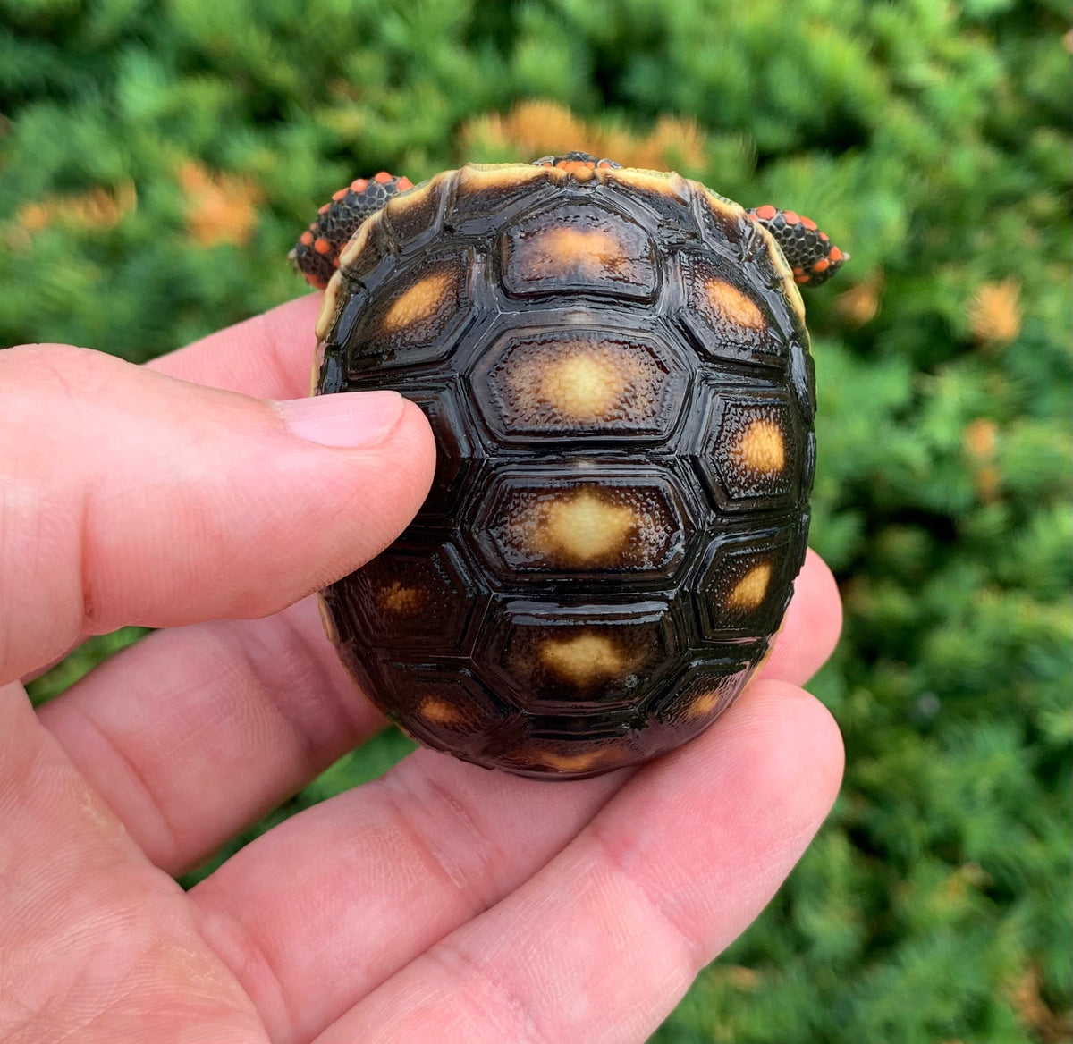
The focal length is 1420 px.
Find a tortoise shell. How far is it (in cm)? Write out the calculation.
Position in the image: (576, 460)
Edges: (568, 774), (580, 164)
Size in the image = sqrt((580 - 568)**2 + (774 - 164)**2) = 610 px
Physical size ~ 5.8 cm
Depth = focal length * physical size / size in the image = 1420 * 5.8 / 610 = 13.5 cm
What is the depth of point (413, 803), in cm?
16.7
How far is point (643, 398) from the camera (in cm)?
13.0
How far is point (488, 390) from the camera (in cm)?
13.1
